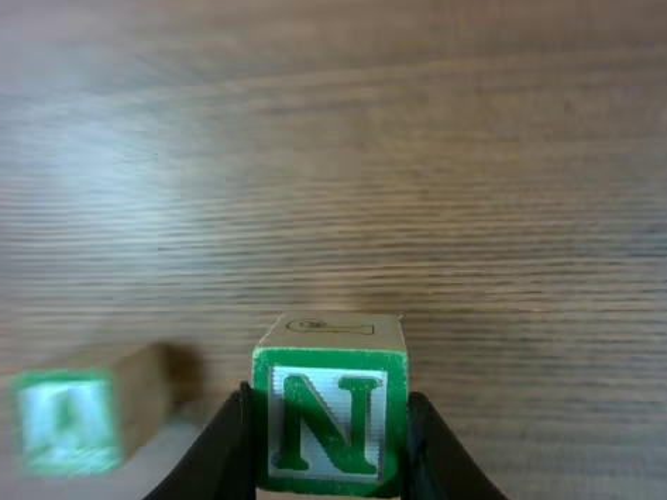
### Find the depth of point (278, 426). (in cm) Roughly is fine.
Maybe 9 centimeters.

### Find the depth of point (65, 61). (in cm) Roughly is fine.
Maybe 15 centimeters.

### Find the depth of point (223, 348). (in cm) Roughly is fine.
Maybe 15 centimeters.

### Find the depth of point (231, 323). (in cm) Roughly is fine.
Maybe 15 centimeters.

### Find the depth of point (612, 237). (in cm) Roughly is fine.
Maybe 14 centimeters.

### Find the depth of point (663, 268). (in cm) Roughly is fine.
Maybe 13 centimeters.

